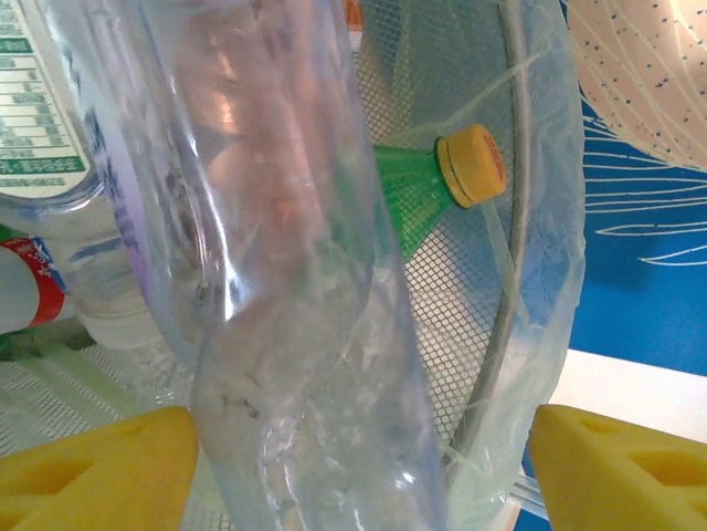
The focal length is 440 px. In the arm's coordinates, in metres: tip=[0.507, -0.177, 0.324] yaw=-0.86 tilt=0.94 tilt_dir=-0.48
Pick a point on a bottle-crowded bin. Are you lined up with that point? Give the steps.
Bottle-crowded bin: pixel (533, 221)
Where the gripper would land, going straight down: (336, 416)
Offset right in the image ≈ 0.133 m
Offset up in the image ≈ 0.038 m
Image right, in the arm's axes = (cos(yaw), sin(yaw)) = (cos(-0.86), sin(-0.86)) = (0.652, -0.758)
Image up, in the arm's axes = (-sin(yaw), cos(yaw)) = (0.758, 0.652)
Move = offset right × image right + offset up × image up = 0.133 × (0.652, -0.758) + 0.038 × (0.758, 0.652) = (0.116, -0.076) m
New position = tip + move = (0.507, -0.177) + (0.116, -0.076) = (0.623, -0.253) m
Length of the move = √(0.116² + (-0.076)²) = 0.139 m
Lined up (within 0.02 m)? 0.139 ≥ 0.02, so no
